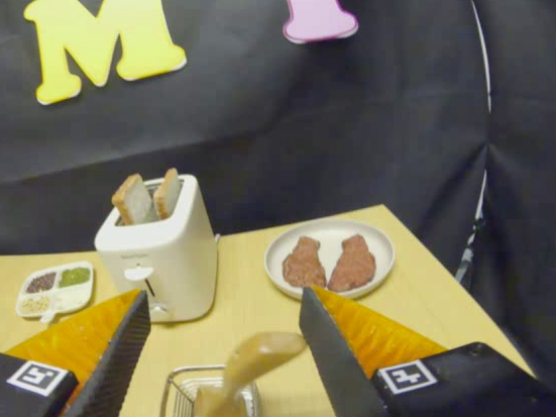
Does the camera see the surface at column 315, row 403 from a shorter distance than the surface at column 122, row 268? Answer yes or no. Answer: yes
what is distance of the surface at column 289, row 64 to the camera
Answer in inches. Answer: 24.1 in
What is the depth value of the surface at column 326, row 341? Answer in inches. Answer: 4.7 in
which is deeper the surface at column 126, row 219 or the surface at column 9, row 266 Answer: the surface at column 9, row 266
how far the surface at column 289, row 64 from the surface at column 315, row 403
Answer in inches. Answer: 25.9 in
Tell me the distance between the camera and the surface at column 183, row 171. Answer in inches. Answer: 26.4 in
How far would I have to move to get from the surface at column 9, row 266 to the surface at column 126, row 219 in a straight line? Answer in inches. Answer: 18.3 in
